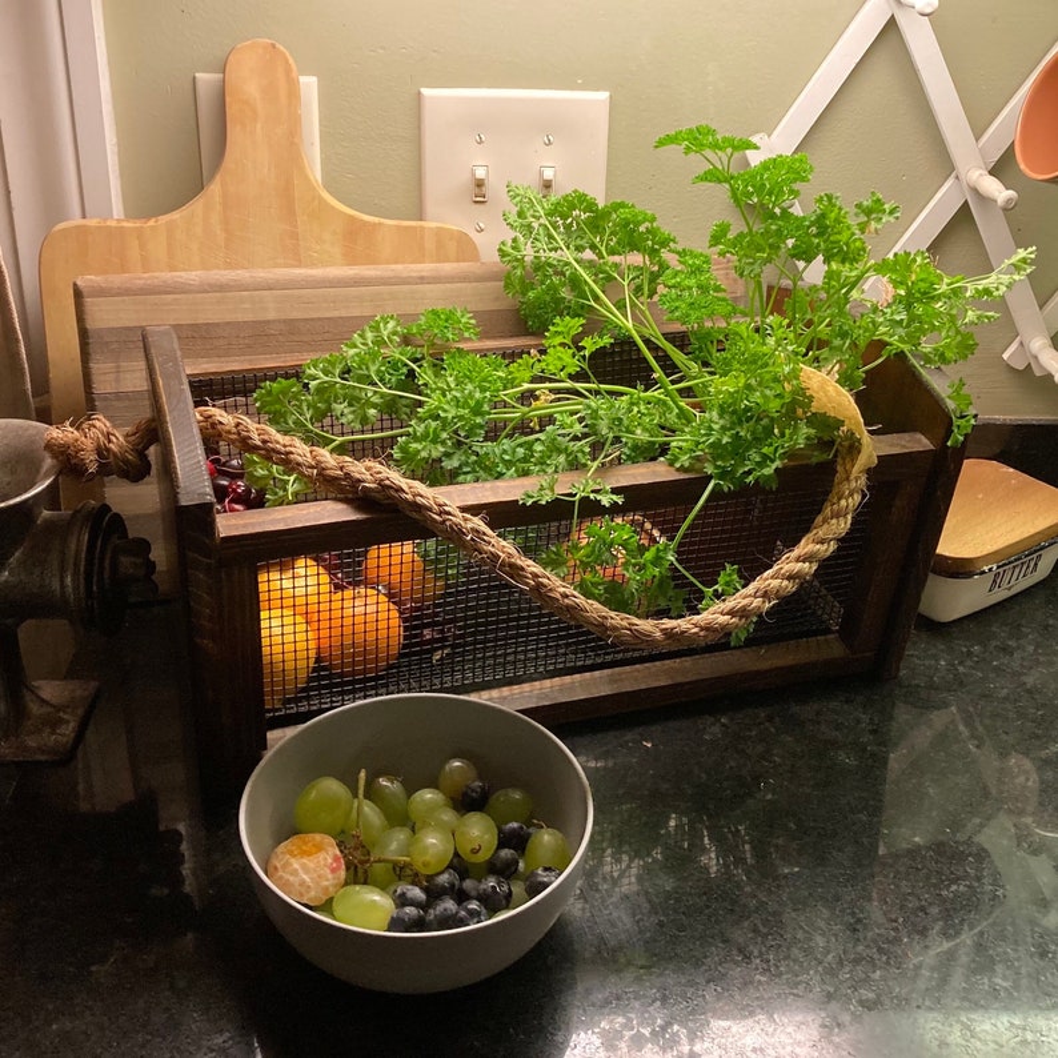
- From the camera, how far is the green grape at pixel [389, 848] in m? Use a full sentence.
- The green grape at pixel [389, 848] has a depth from the camera of 0.710 meters.
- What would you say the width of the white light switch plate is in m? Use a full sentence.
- A gripper closing on the white light switch plate needs an opening of about 0.118 meters.
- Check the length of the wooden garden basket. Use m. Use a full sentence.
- The overall length of the wooden garden basket works out to 0.419 meters.
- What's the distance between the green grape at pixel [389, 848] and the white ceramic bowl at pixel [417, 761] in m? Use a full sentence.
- The vector from the green grape at pixel [389, 848] to the white ceramic bowl at pixel [417, 761] has a length of 0.063 meters.
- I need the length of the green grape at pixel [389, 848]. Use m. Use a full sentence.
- The maximum extent of the green grape at pixel [389, 848] is roughly 0.028 meters.
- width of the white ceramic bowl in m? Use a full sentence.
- The estimated width of the white ceramic bowl is 0.155 meters.
